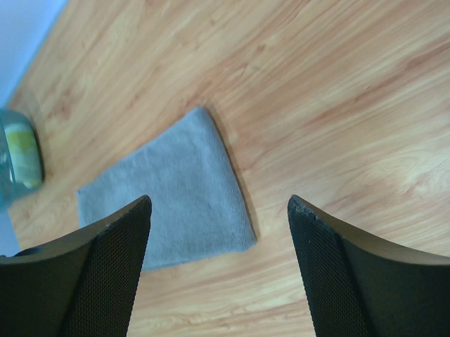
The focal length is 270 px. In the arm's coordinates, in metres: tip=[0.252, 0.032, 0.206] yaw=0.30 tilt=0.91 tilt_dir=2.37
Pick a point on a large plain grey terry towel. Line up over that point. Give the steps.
Large plain grey terry towel: pixel (181, 168)
Where the gripper would land: (311, 171)
Gap right in the picture: about -0.177 m
Gap up in the picture: about -0.005 m
Picture right, in the arm's axes = (cos(yaw), sin(yaw)) = (cos(0.30), sin(0.30)) = (0.955, 0.296)
Picture up, in the arm's axes = (-sin(yaw), cos(yaw)) = (-0.296, 0.955)
Move = gap right * picture right + gap up * picture up = -0.177 * (0.955, 0.296) + (-0.005) * (-0.296, 0.955) = (-0.168, -0.057) m
Target = tip + move = (0.252, 0.032) + (-0.168, -0.057) = (0.084, -0.025) m
Distance to move = sqrt((-0.168)^2 + (-0.057)^2) = 0.177 m
Lined up before the move (within 0.02 m)? 0.177 >= 0.02, so no
